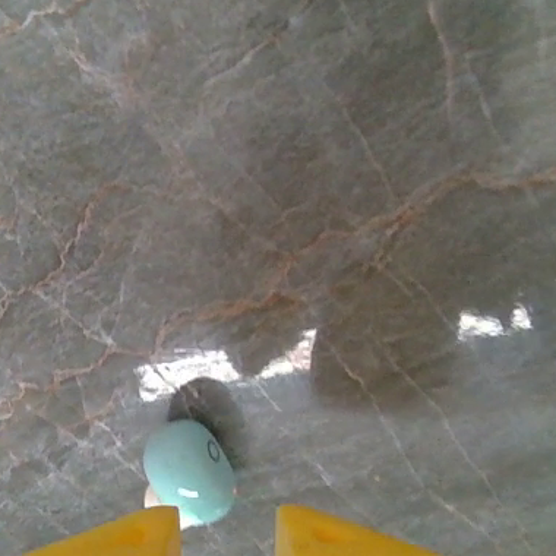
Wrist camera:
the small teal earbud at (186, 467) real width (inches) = 0.6
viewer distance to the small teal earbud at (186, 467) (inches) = 4.3
